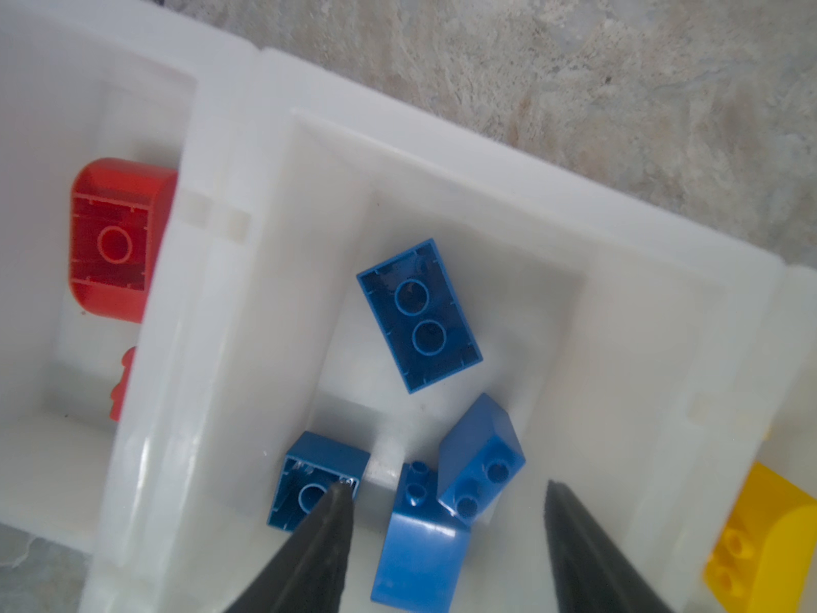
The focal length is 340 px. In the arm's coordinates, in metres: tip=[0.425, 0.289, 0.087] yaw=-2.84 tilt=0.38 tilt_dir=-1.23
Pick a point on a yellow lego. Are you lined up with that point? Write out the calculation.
Yellow lego: pixel (758, 563)
Going straight down, the gripper lands at: (449, 409)
Error right in the image: about 0.121 m
Error up in the image: about -0.046 m
Image right, in the arm's axes = (cos(yaw), sin(yaw)) = (cos(-2.84), sin(-2.84)) = (-0.955, -0.297)
Image up, in the arm's axes = (-sin(yaw), cos(yaw)) = (0.297, -0.955)
Move = error right * image right + error up * image up = 0.121 * (-0.955, -0.297) + (-0.046) * (0.297, -0.955) = (-0.129, 0.008) m
Goal = tip + move = (0.425, 0.289) + (-0.129, 0.008) = (0.296, 0.297) m
Length of the move = sqrt((-0.129)^2 + 0.008^2) = 0.129 m
Lined up (within 0.02 m)? 0.129 >= 0.02, so no
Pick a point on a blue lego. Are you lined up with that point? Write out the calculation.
Blue lego: pixel (411, 297)
Going straight down, the gripper lands at: (449, 409)
Error right in the image: about -0.015 m
Error up in the image: about 0.051 m
Image right, in the arm's axes = (cos(yaw), sin(yaw)) = (cos(-2.84), sin(-2.84)) = (-0.955, -0.297)
Image up, in the arm's axes = (-sin(yaw), cos(yaw)) = (0.297, -0.955)
Move = error right * image right + error up * image up = -0.015 * (-0.955, -0.297) + 0.051 * (0.297, -0.955) = (0.029, -0.044) m
Goal = tip + move = (0.425, 0.289) + (0.029, -0.044) = (0.454, 0.245) m
Length of the move = sqrt(0.029^2 + (-0.044)^2) = 0.053 m
Lined up (within 0.02 m)? 0.053 >= 0.02, so no
